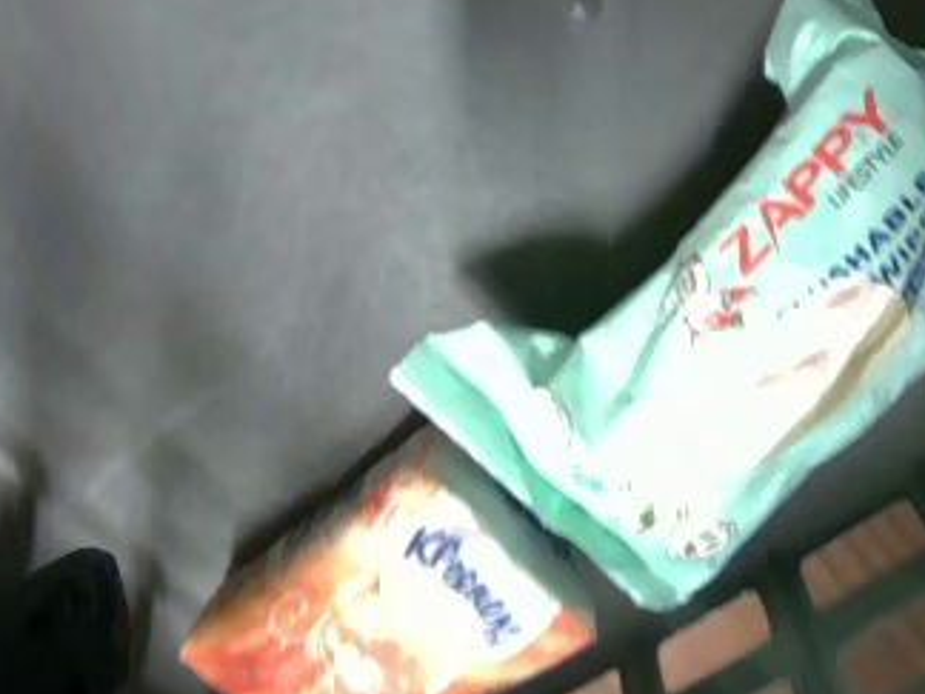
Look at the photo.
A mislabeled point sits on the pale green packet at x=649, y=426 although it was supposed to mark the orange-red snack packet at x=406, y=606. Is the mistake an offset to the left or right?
Right
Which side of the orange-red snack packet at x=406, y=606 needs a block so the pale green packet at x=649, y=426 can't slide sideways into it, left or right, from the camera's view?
Right
